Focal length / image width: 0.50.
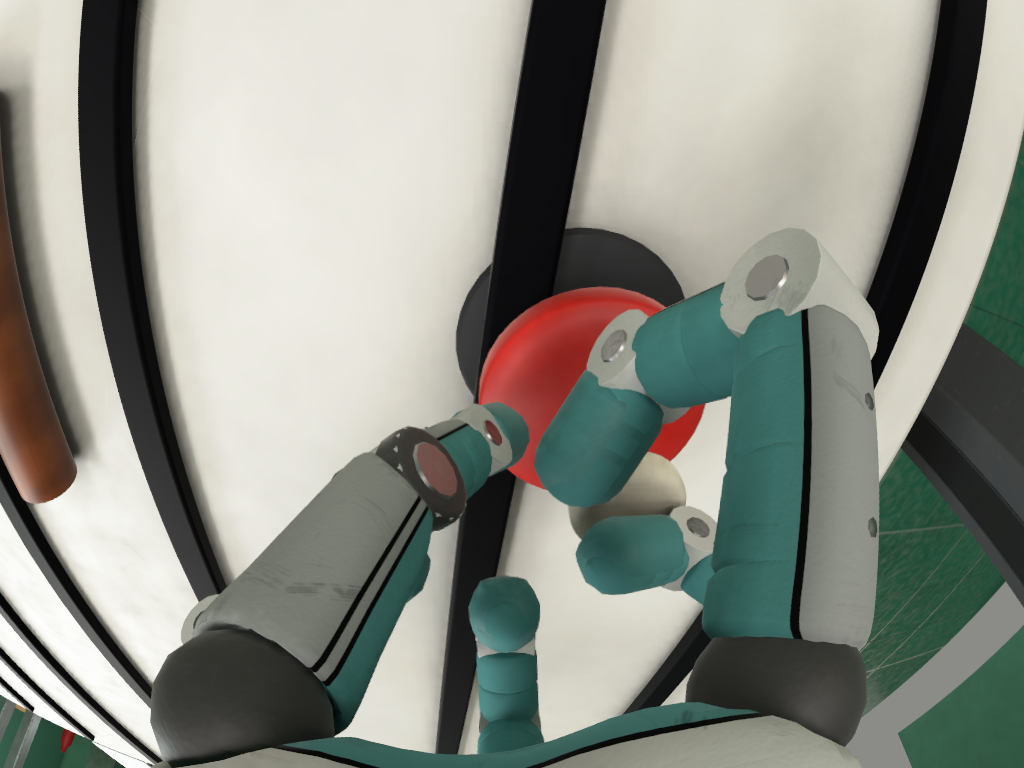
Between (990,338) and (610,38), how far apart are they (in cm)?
194.0

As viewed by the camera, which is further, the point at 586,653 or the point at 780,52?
the point at 586,653

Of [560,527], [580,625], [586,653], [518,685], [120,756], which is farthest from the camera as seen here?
[120,756]

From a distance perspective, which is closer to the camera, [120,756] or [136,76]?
[136,76]

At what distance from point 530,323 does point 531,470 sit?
5.4 cm

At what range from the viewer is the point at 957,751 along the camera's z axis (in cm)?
332.8

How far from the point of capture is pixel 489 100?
6.38 inches

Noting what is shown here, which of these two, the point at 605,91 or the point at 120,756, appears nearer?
the point at 605,91

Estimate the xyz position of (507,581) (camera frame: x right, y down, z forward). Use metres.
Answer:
(-0.001, 0.049, 0.120)

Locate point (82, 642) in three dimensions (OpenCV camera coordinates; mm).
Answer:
(-468, 282, 371)

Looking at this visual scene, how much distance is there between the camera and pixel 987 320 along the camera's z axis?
3.896 feet

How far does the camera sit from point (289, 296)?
19.7 centimetres

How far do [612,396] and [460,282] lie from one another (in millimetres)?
124

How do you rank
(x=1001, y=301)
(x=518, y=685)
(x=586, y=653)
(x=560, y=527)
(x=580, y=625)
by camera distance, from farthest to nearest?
(x=1001, y=301) > (x=586, y=653) > (x=580, y=625) > (x=560, y=527) > (x=518, y=685)

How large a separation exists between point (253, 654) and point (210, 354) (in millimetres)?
208

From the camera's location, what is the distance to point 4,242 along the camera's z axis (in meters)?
0.151

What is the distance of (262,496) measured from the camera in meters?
0.254

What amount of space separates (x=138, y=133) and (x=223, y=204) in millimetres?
53

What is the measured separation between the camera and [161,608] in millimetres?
319

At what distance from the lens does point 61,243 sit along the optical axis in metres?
0.171

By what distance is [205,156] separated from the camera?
16.3 centimetres

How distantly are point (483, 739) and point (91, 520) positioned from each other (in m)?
0.321

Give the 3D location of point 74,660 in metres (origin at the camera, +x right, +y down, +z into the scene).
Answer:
(-0.537, 0.339, 0.402)
